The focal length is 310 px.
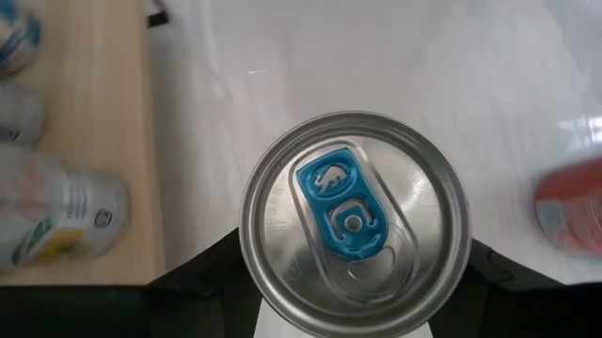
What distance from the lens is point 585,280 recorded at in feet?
0.67

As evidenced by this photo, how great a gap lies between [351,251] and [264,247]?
0.02 meters

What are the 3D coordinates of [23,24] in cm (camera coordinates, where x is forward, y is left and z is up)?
(19.7, 18.3, 9.6)

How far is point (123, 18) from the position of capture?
0.681ft

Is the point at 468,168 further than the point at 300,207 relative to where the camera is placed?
Yes

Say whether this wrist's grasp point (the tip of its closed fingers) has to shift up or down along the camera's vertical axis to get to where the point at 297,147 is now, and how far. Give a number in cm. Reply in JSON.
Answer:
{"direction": "up", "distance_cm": 2.5}

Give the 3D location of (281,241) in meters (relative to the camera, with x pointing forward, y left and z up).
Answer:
(0.072, 0.005, -0.017)

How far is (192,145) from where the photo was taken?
9.34 inches

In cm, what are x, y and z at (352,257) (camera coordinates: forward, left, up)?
(7.0, -1.1, -2.0)

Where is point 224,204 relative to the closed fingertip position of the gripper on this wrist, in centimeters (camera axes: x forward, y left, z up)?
(11.7, 6.9, -0.5)

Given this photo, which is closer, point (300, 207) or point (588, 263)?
point (300, 207)

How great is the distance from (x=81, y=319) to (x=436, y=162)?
0.238 feet

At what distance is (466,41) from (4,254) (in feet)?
0.99

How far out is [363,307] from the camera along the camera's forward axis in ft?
0.22

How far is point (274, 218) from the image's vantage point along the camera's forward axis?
0.07 meters

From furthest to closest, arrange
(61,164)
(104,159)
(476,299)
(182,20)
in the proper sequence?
(182,20) → (104,159) → (61,164) → (476,299)

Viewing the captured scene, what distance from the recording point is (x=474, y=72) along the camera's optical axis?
23.0cm

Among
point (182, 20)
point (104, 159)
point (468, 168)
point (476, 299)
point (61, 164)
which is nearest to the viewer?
point (476, 299)

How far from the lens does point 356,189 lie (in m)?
0.07

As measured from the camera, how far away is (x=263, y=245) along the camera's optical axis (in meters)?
0.07

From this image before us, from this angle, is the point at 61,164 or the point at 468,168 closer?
the point at 61,164

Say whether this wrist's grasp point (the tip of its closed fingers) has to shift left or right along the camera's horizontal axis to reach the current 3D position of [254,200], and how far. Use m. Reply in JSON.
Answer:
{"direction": "left", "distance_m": 0.022}

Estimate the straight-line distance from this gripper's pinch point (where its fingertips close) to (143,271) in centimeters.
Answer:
12.7

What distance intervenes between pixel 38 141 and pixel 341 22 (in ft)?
0.76

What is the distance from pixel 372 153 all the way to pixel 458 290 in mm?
37

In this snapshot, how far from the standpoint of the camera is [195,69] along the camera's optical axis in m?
0.25

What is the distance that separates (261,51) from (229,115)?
6.0cm
